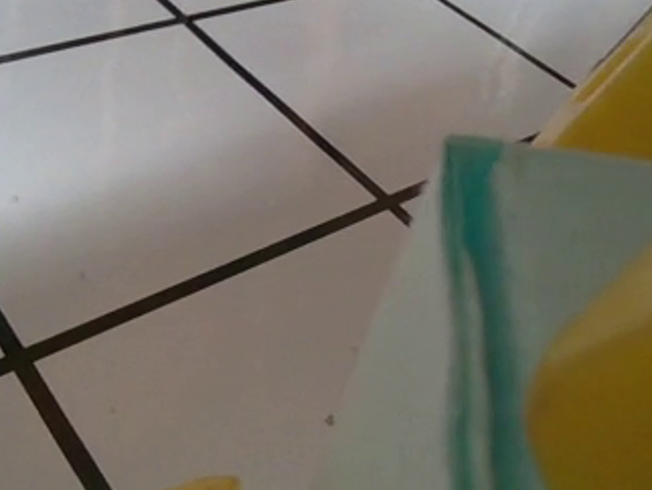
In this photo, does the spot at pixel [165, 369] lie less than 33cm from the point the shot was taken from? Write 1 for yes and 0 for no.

1

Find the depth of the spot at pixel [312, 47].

26.0cm.

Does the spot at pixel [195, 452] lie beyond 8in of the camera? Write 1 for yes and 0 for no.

0

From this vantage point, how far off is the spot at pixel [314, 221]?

19.9cm.

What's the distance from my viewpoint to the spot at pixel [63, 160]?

19.8cm.

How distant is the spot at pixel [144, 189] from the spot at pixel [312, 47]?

9.1cm.

